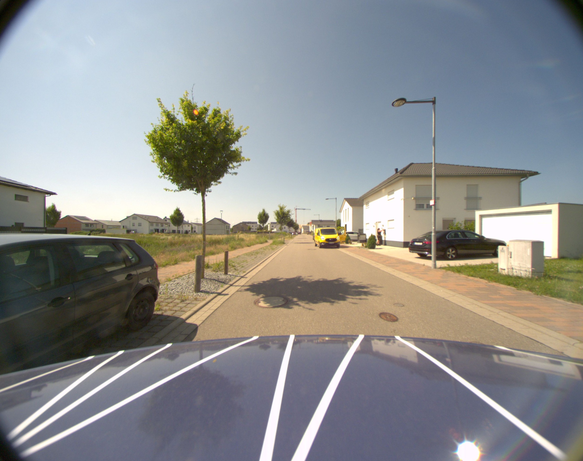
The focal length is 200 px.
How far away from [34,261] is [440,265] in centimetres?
1179

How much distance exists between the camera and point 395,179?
649 inches

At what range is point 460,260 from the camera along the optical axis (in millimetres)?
10422

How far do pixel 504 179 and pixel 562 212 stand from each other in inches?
338

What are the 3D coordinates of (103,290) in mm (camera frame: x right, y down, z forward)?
(-2358, 714, 2547)

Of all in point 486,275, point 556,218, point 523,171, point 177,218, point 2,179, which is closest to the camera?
point 486,275

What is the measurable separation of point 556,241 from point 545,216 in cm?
125

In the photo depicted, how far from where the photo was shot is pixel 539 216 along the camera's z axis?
992cm

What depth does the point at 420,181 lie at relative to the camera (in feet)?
53.7

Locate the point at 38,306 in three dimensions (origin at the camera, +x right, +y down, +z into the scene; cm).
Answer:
(-254, 74, 205)

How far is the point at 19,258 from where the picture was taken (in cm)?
194

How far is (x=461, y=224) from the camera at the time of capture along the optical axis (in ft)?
53.3

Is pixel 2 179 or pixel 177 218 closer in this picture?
pixel 2 179

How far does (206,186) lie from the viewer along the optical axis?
6.43 meters

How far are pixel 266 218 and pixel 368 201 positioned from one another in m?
19.9

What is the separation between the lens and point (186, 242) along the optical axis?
92.1 feet

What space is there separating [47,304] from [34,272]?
1.14 feet

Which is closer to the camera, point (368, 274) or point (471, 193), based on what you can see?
point (368, 274)

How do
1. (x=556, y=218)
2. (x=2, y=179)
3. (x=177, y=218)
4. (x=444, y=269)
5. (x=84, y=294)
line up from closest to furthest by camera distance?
(x=84, y=294)
(x=444, y=269)
(x=556, y=218)
(x=2, y=179)
(x=177, y=218)

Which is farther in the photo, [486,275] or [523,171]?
[523,171]

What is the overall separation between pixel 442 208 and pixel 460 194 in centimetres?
174

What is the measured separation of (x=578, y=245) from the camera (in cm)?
972

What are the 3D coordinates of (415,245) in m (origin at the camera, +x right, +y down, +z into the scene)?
(6.27, 0.65, 10.45)
